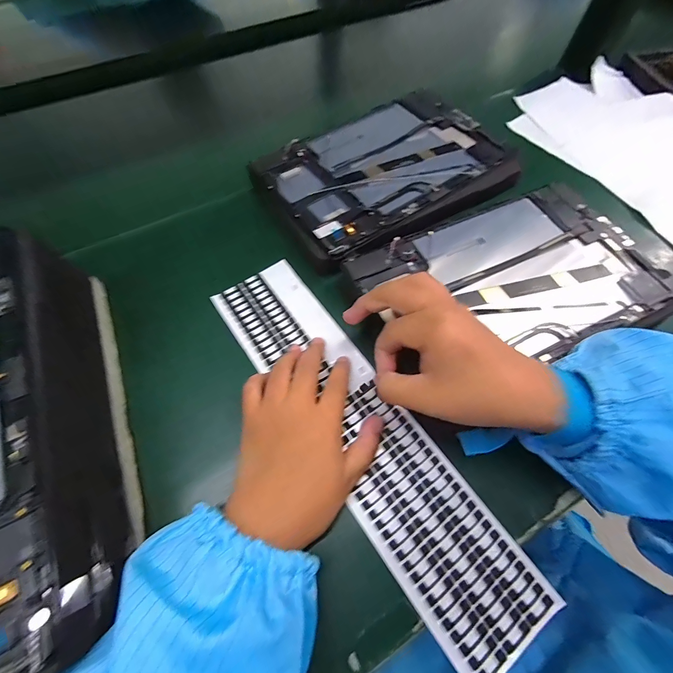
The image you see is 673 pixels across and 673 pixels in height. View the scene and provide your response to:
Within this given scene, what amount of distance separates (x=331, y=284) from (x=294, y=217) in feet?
0.246

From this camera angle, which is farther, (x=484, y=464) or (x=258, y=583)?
(x=484, y=464)

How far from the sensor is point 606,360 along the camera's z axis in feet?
0.632

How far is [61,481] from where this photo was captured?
0.167 metres

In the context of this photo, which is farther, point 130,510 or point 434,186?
point 434,186

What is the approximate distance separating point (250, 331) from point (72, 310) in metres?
0.124

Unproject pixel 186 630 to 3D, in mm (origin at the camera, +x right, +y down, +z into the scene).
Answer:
(-63, 124, 144)

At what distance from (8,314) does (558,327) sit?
0.361m

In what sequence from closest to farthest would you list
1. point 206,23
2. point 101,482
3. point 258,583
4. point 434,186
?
point 258,583 → point 101,482 → point 434,186 → point 206,23

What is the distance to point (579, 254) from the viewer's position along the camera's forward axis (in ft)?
0.990

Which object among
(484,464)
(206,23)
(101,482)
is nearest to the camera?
(101,482)

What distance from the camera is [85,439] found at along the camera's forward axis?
0.648 feet

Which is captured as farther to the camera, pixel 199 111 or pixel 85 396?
pixel 199 111

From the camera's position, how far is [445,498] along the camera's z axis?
0.230 metres

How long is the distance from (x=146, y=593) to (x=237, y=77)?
945 millimetres

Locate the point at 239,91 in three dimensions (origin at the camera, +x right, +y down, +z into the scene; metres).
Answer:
(-0.222, -0.564, 0.790)

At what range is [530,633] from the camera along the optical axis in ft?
0.650

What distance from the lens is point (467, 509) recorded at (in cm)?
22.7

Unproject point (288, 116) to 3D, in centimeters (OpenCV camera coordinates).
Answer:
(-11.7, -53.8, 83.8)

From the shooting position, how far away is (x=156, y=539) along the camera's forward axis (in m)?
0.183

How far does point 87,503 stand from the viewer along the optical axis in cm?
17.8

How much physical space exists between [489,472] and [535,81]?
544 millimetres

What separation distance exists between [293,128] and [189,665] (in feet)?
3.174
